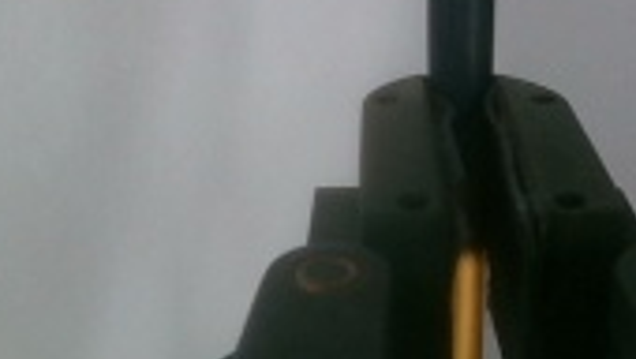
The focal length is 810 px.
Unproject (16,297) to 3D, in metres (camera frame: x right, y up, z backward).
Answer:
(-0.060, -0.023, -0.172)

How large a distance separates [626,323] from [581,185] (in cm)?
1.8

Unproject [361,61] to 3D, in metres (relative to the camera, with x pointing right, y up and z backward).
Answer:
(0.009, 0.025, -0.171)

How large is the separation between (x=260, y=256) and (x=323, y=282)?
10.7 cm

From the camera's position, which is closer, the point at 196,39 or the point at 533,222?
the point at 533,222

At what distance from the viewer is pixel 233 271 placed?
173 millimetres

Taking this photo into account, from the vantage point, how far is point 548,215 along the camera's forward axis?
7.3cm

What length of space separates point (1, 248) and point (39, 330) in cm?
1.8

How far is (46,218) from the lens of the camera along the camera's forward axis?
17.1 centimetres

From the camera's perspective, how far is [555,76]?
173 mm

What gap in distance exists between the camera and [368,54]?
0.171m

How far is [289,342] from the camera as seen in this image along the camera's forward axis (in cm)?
6.1

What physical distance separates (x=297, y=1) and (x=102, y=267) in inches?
2.66

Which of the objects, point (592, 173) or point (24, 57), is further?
point (24, 57)

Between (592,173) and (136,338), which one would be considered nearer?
(592,173)

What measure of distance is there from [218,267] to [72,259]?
1.15 inches

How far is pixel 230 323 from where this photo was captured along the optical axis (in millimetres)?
174

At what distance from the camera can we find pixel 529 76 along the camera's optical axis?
0.568 feet

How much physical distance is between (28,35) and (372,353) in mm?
132

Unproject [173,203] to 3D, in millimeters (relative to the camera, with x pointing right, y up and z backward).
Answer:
(-29, -5, -172)

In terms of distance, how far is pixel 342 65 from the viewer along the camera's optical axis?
0.560ft
